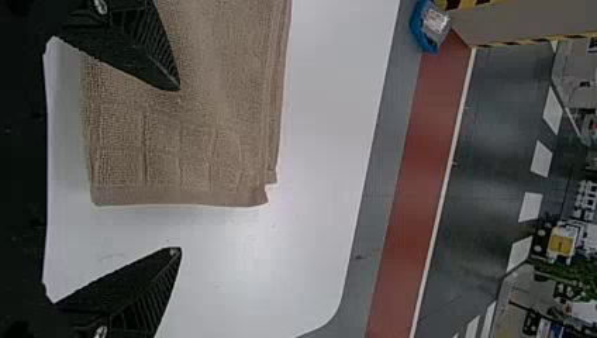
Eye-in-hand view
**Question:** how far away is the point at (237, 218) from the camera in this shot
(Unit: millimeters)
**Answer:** Roughly 325mm.

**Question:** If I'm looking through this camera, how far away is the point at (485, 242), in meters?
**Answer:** Approximately 4.24m.

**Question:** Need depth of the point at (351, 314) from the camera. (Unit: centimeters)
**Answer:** 210cm from the camera.

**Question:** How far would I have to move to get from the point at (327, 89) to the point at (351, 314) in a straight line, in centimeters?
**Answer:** My estimate is 207cm.

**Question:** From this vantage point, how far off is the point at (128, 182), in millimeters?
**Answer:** Its depth is about 248mm.

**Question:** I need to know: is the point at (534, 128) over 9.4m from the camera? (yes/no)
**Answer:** No

